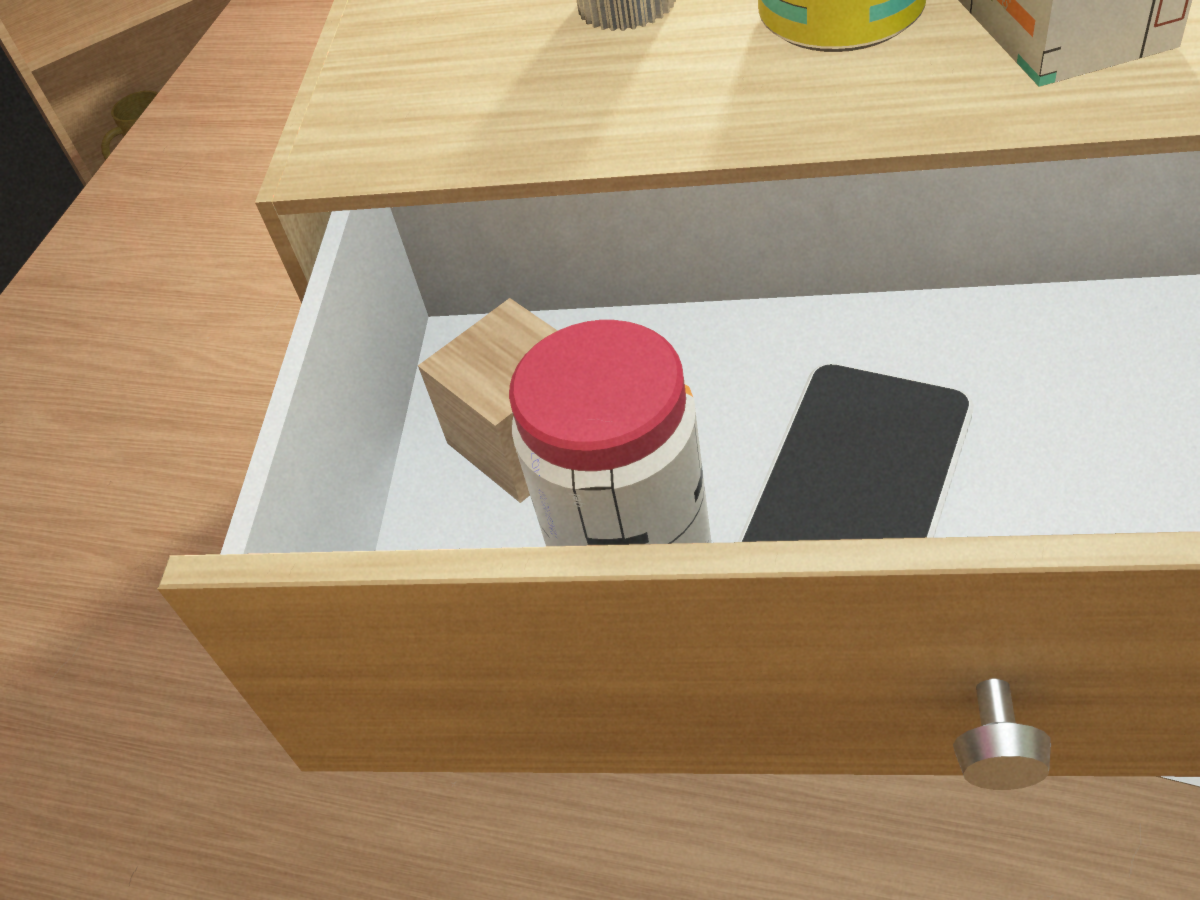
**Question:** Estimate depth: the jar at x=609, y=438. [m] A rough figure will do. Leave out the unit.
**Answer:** 0.38

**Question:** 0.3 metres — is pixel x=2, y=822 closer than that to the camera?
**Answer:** no

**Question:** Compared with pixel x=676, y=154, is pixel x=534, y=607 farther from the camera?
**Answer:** no

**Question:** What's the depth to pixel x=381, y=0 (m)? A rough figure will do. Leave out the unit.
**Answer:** 0.54

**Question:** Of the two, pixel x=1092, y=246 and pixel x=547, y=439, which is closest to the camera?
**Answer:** pixel x=547, y=439

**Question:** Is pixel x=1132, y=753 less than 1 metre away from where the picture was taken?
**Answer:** yes

